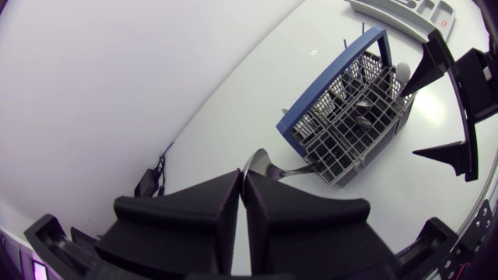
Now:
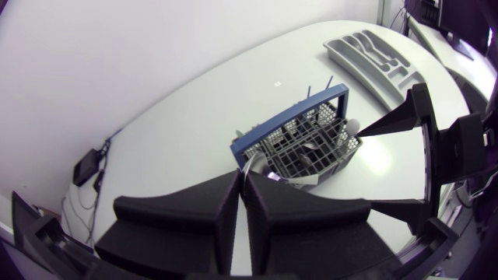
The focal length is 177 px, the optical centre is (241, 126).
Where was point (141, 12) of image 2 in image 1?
[151, 28]
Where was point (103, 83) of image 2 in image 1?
[140, 105]
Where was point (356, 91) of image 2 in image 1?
[392, 36]
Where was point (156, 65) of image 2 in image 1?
[187, 72]
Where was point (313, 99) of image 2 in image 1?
[353, 49]
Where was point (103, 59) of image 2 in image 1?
[131, 83]
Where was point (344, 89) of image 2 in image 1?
[381, 30]
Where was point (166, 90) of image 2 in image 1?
[204, 92]
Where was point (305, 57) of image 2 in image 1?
[330, 17]
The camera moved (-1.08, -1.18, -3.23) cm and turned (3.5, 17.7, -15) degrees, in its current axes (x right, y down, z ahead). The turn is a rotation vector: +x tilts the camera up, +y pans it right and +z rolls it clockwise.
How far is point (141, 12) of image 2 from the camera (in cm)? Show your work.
Match in image 1: (151, 28)
Lens distortion: too large to triangulate
Depth by eye ≈ 43.3 cm
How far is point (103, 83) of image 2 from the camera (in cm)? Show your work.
Match in image 1: (140, 105)
Lens distortion: too large to triangulate
Depth by eye ≈ 53.5 cm
